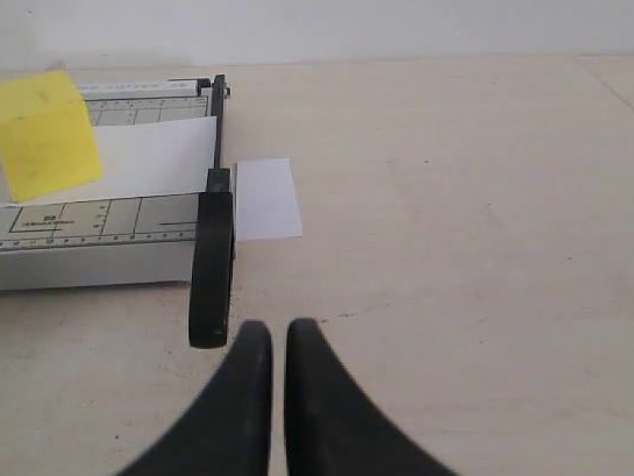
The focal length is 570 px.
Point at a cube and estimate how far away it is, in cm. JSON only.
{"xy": [37, 134], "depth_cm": 36.5}
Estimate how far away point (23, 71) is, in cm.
65.6
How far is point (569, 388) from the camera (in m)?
0.306
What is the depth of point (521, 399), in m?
0.301
